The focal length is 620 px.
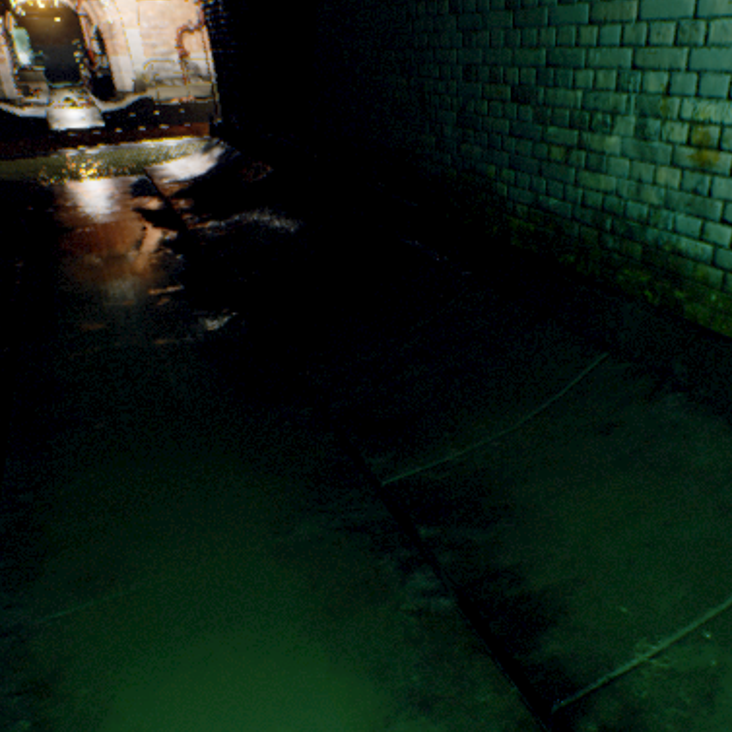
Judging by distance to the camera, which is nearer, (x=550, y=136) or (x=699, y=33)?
(x=699, y=33)

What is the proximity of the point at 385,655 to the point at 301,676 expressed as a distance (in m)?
0.30

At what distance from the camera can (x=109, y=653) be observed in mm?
2262

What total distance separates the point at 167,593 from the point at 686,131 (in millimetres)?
2884

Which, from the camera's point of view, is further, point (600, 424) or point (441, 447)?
point (441, 447)

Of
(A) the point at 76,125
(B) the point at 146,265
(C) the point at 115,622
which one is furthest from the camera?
(A) the point at 76,125

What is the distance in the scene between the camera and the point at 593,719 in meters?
1.74

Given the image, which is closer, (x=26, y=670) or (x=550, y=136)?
(x=26, y=670)

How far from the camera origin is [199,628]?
2.33m

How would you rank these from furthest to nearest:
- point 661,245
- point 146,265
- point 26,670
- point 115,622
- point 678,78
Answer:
point 146,265, point 661,245, point 678,78, point 115,622, point 26,670

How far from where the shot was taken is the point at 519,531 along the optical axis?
2455 millimetres

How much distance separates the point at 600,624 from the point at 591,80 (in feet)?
8.27

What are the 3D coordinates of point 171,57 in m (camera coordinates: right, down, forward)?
(-6.91, -11.02, 23.67)

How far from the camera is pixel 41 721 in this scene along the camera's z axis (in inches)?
80.4

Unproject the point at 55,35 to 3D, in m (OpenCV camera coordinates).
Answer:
(-21.85, -23.18, 47.17)

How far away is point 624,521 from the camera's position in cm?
238

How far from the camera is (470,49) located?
3.95 metres

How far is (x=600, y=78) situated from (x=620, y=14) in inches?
10.7

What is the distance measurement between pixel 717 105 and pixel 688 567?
1.81 metres

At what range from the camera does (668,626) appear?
6.44 feet

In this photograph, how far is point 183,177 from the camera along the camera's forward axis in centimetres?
995

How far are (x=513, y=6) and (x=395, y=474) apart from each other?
104 inches

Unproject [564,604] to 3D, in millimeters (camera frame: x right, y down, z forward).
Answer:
(705, 853, 2112)
